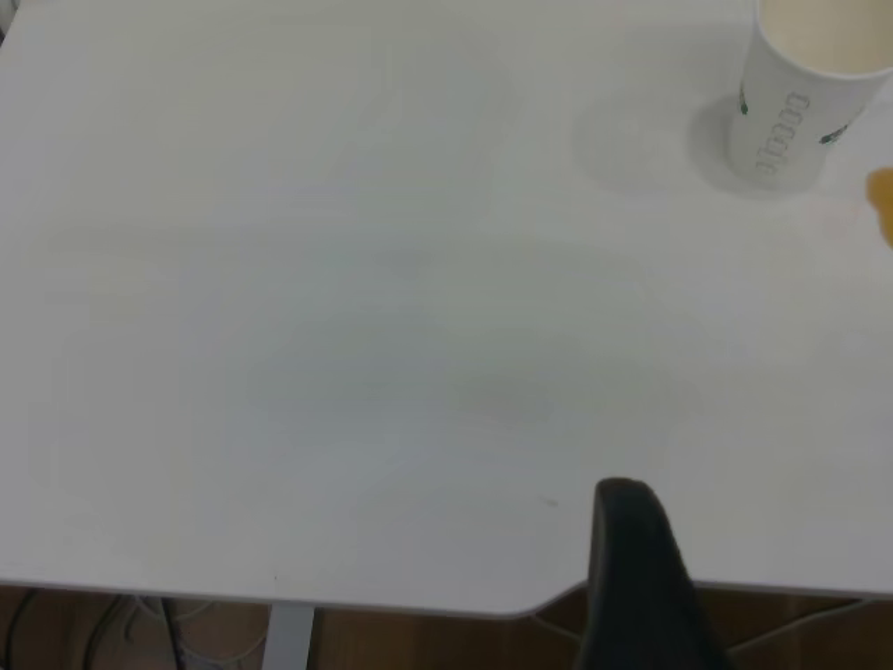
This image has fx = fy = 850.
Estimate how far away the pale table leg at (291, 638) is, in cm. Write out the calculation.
Physical span: about 6.3 cm
Edges: (266, 635), (310, 641)
Apparent span = sqrt((310 - 266)^2 + (641 - 635)^2) = 44 px
Distance from the camera = focal length * physical span / apparent span = 850 * 6.3 / 44 = 121.7 cm
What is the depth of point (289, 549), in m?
0.454
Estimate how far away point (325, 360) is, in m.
0.503
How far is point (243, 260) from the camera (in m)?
0.534
